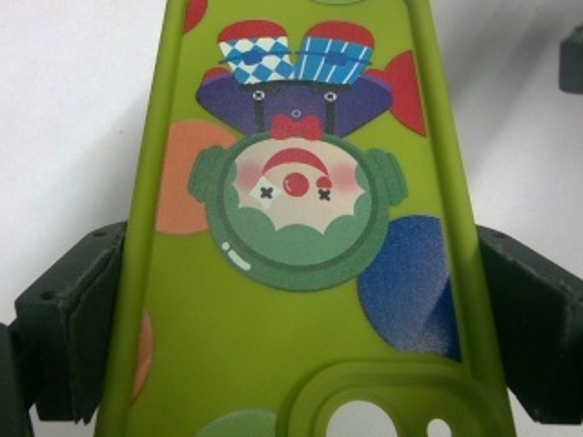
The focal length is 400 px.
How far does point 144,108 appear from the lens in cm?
17.7

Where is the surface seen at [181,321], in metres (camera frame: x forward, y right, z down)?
(0.070, -0.020, 0.019)

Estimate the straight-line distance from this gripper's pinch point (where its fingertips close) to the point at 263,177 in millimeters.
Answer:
36

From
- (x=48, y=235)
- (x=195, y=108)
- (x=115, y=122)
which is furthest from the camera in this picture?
(x=115, y=122)

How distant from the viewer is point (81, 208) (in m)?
0.158

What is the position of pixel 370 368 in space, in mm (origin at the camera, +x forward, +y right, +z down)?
(69, 13, 26)

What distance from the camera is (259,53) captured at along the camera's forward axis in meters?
0.095

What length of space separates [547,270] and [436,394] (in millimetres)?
28

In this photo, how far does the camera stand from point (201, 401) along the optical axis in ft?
0.215

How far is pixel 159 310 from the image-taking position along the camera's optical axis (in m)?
0.071

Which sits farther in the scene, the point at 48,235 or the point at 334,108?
the point at 48,235

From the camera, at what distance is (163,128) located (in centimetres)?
8.5

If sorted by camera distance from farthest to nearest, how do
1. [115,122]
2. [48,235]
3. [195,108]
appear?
[115,122] > [48,235] > [195,108]

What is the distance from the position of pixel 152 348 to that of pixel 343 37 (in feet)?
0.274

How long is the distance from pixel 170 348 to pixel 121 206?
0.108 m

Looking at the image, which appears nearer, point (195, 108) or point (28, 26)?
point (195, 108)

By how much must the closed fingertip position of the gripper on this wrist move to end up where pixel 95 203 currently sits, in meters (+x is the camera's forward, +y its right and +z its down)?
(0.046, -0.082, -0.014)

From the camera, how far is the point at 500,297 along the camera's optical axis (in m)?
0.075

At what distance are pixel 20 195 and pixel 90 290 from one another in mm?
126

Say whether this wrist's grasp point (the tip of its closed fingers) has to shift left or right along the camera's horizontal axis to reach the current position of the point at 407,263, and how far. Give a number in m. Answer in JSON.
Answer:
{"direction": "right", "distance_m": 0.022}

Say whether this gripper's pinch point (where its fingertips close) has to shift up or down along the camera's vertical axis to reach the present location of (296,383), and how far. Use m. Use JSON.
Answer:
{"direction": "down", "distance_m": 0.021}

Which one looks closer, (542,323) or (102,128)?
(542,323)

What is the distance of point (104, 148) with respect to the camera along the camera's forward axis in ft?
0.551

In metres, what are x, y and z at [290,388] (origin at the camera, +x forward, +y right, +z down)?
(0.067, 0.000, 0.029)

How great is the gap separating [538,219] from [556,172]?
0.027m

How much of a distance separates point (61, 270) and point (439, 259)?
2.72 inches

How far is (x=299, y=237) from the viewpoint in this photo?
0.256 ft
